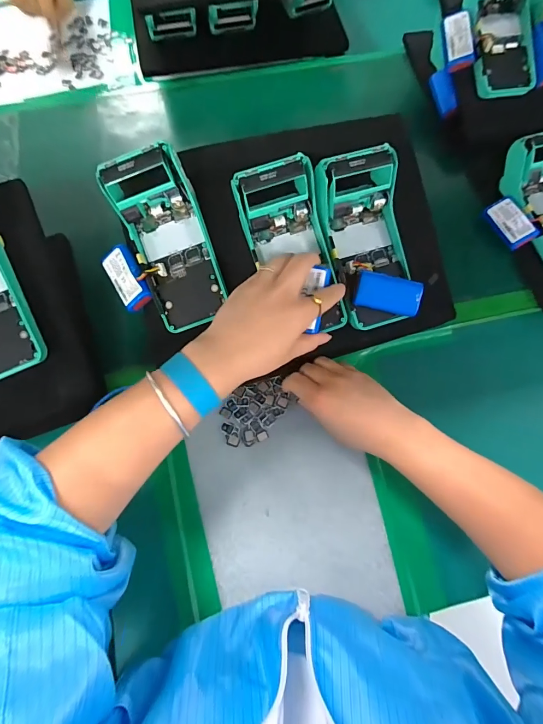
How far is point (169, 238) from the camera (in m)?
0.35
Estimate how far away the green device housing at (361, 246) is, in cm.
35.9
